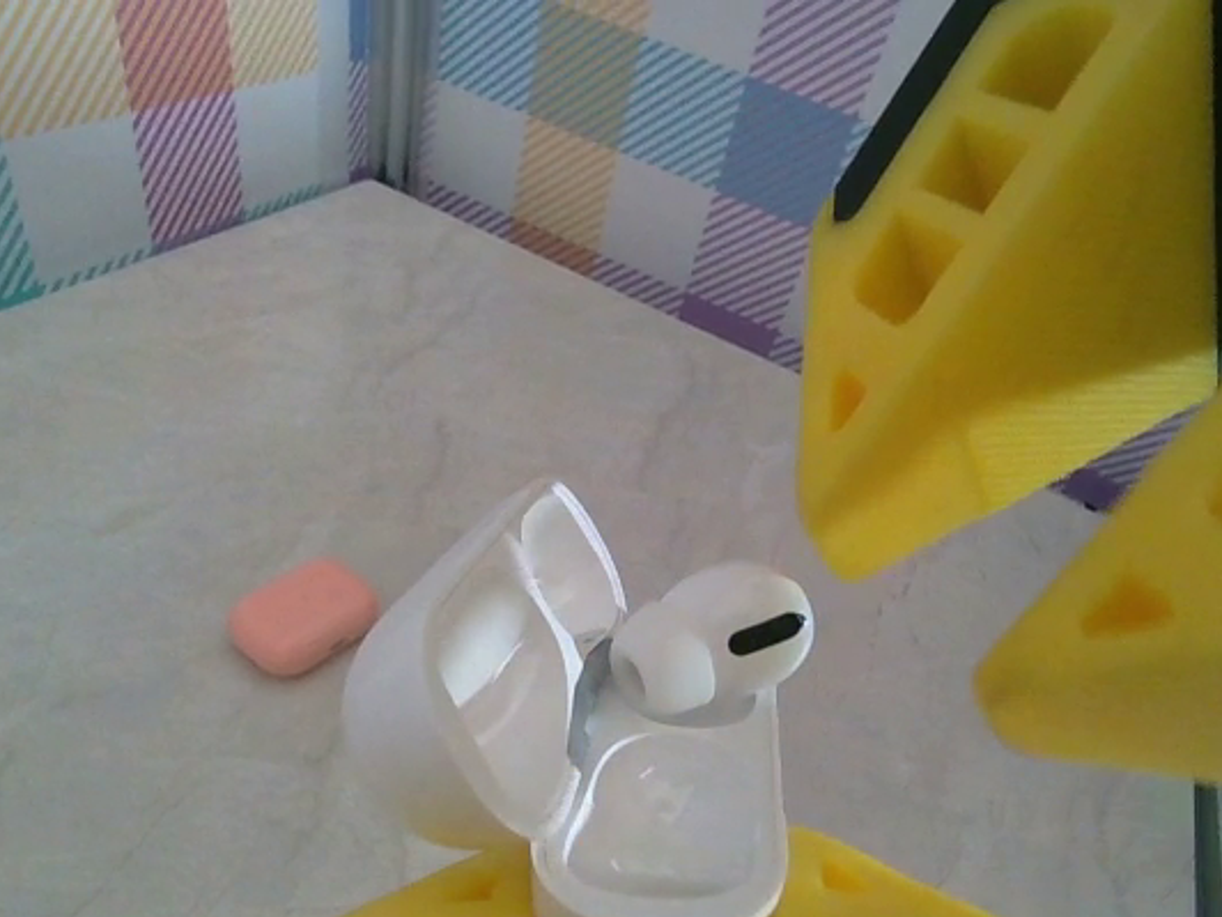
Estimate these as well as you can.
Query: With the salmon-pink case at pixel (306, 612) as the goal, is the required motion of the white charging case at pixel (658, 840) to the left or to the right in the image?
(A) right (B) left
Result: B
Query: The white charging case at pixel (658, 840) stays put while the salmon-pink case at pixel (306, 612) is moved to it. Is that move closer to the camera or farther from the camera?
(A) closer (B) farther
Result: A
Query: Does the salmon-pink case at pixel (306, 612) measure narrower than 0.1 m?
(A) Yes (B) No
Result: A
